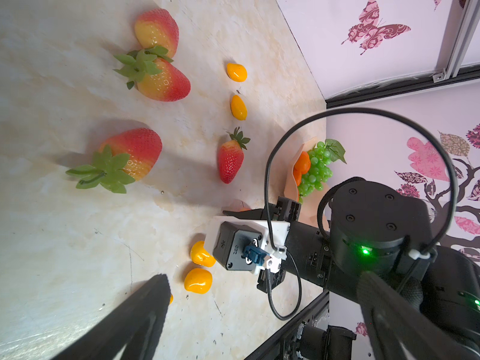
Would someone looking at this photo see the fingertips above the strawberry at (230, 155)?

no

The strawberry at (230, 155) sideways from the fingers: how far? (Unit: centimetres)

4.3 centimetres left

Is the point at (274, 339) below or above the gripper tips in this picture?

below

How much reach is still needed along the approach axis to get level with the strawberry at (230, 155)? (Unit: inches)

7.8 inches

